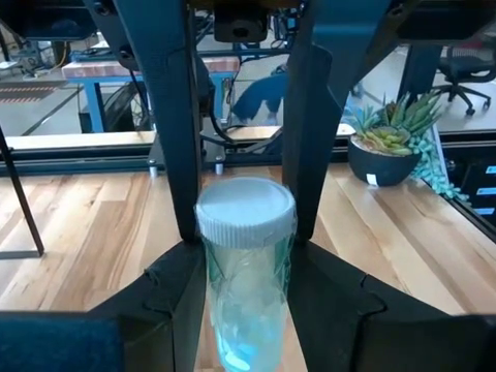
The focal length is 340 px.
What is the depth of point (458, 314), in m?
0.295
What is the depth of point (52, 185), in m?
0.525
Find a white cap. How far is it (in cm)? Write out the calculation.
Location: (245, 206)
Endpoints: (196, 212), (295, 212)
Size in pixels = 295 − 196 = 99 px
Real size ≈ 2.7 cm
Distance = focal length × real size ÷ size in pixels = 340 × 2.7 ÷ 99 = 9.3 cm
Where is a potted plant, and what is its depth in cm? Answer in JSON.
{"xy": [385, 154], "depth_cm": 44.9}
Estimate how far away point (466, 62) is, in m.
3.112
